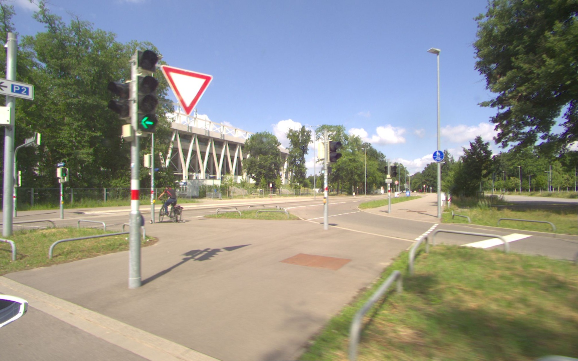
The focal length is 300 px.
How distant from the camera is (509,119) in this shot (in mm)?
15805

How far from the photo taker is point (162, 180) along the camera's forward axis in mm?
43805

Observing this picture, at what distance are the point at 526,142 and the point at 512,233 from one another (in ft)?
25.1

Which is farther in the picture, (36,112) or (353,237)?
(36,112)

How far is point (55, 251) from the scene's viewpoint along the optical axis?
262 inches

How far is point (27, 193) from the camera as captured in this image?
30.8 meters

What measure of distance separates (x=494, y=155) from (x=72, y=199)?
4558 cm

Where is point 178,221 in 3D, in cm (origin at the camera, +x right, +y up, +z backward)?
(-512, -156, -1361)

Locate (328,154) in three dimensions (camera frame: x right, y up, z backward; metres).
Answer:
(1.37, 1.07, -10.41)

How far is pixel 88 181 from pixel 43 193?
541cm

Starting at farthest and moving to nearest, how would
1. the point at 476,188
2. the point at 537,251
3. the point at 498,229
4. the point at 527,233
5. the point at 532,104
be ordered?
the point at 476,188 → the point at 532,104 → the point at 498,229 → the point at 527,233 → the point at 537,251

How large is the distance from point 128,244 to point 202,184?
57.1 metres

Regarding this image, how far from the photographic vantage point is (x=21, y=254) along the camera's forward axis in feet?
20.8

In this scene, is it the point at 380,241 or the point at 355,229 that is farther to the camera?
the point at 355,229

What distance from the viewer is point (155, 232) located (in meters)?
10.2

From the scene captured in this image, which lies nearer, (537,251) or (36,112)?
(537,251)

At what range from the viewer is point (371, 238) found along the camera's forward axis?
8.62 m

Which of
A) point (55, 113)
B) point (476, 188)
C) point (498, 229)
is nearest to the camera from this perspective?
point (498, 229)

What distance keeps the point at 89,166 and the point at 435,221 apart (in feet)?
127

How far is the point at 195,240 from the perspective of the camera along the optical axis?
27.7ft

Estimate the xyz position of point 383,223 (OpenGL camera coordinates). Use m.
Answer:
(4.22, -1.62, -13.21)

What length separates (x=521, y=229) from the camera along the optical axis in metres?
10.4

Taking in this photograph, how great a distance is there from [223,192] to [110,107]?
61.4m
